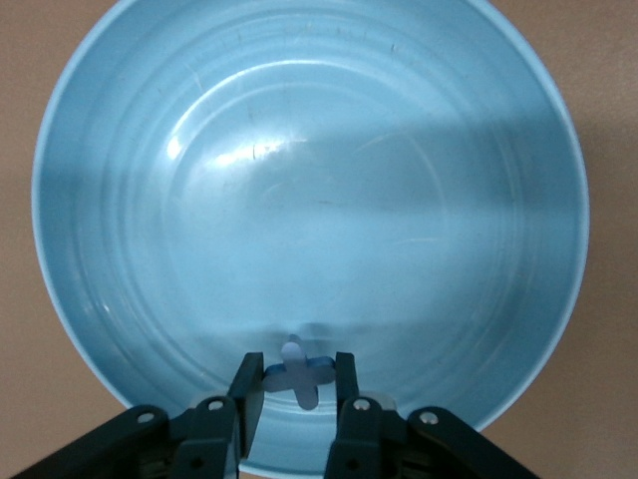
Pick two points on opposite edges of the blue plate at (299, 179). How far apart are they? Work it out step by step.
Physical span: about 19.6 cm
Edges: (33, 215), (588, 215)
Span in pixels = 588 - 33 = 555 px
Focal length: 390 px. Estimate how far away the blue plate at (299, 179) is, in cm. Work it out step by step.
Depth = focal length * physical span / span in pixels = 390 * 19.6 / 555 = 13.8 cm
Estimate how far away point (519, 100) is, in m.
0.12
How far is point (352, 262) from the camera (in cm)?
15.7
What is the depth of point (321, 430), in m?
0.17
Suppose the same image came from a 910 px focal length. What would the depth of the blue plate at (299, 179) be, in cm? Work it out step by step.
Depth = focal length * physical span / span in pixels = 910 * 19.6 / 555 = 32.1 cm
